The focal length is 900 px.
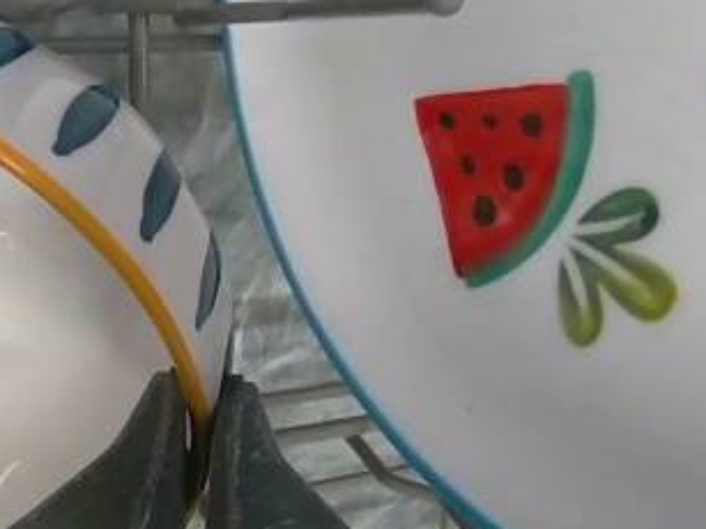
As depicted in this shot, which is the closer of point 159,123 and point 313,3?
point 313,3

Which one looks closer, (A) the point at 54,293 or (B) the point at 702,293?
(B) the point at 702,293

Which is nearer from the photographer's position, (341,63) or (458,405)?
(458,405)

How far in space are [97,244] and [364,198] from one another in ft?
0.185

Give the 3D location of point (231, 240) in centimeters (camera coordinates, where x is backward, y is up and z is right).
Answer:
(-24.2, 0.7, -3.3)

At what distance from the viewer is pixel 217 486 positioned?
96mm

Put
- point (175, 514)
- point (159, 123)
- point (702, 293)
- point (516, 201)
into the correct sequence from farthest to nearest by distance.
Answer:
point (159, 123)
point (516, 201)
point (702, 293)
point (175, 514)

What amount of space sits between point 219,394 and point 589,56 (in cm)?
7.1

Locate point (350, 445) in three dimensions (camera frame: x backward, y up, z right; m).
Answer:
(-0.282, -0.056, -0.001)

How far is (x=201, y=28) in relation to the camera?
0.220 m

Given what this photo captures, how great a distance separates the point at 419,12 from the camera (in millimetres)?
152

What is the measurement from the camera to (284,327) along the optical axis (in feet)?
0.847

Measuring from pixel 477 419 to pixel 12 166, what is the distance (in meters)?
0.076

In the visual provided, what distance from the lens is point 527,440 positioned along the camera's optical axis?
5.19 inches

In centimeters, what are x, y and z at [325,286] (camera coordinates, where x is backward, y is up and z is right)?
(-16.0, -0.4, -0.5)

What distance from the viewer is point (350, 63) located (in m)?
0.166

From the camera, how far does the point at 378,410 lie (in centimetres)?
14.6

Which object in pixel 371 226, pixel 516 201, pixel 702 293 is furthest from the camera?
pixel 371 226

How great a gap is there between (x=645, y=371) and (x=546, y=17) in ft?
0.170

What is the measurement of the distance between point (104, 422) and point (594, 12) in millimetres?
109

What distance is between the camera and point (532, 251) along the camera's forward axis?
137 millimetres

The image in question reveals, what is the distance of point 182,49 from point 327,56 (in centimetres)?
6.5

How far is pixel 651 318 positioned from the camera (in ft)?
0.397
